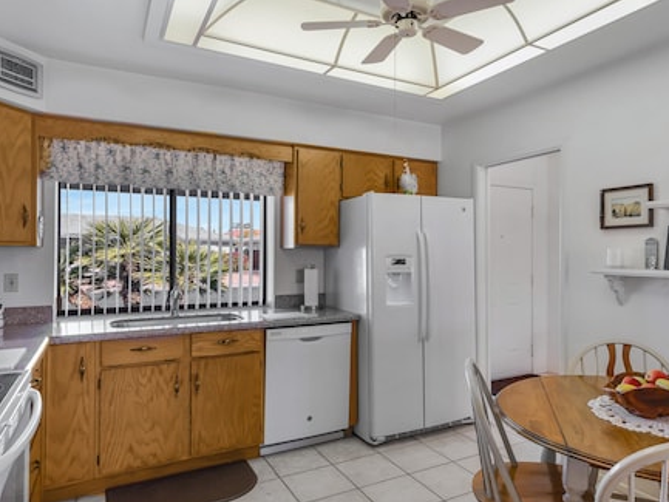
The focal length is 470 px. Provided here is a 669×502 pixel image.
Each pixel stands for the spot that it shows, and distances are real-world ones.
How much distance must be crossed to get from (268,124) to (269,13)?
99 cm

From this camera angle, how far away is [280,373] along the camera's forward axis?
320 centimetres

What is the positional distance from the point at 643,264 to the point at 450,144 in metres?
2.07

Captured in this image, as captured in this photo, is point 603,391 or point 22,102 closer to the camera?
point 603,391

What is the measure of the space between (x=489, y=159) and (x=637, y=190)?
131cm

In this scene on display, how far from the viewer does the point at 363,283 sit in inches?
134

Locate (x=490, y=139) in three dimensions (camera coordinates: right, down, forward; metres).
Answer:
(1.27, -0.90, 3.77)

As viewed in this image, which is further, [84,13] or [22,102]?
[22,102]

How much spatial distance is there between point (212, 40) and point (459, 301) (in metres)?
2.45

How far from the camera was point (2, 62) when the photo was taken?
8.90ft

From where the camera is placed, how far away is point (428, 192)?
14.1 feet

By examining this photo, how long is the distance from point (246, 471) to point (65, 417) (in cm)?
107

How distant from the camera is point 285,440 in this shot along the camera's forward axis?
3.21 metres

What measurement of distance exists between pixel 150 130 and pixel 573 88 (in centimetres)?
285

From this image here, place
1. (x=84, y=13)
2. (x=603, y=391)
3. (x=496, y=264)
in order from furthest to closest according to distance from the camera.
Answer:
1. (x=496, y=264)
2. (x=84, y=13)
3. (x=603, y=391)

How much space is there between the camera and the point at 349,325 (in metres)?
3.43

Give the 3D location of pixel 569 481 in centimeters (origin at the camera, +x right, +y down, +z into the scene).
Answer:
(77, 76, 150)

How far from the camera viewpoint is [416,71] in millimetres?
3368

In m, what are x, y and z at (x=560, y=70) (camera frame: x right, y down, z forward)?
(1.44, -1.15, 2.94)

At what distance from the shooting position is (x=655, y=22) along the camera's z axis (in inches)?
90.9

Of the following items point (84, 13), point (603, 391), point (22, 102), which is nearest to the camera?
point (603, 391)

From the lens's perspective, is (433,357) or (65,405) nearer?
(65,405)

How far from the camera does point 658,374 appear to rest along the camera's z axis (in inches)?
66.8
